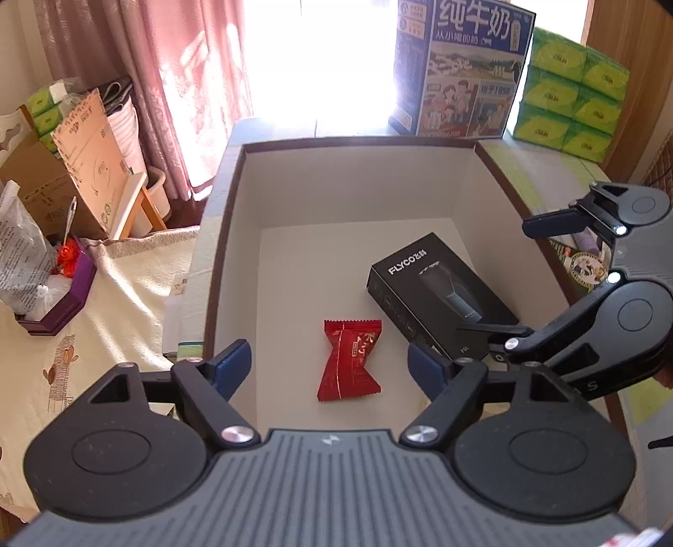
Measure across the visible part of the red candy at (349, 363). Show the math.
Actual span ≈ 6.7 cm
Opposite edges: (349, 399), (350, 320)
Span in the image = √((350 − 349)² + (399 − 320)²) = 79 px
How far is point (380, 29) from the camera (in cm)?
124.0
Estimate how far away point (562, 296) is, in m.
0.18
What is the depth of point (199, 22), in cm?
91.5
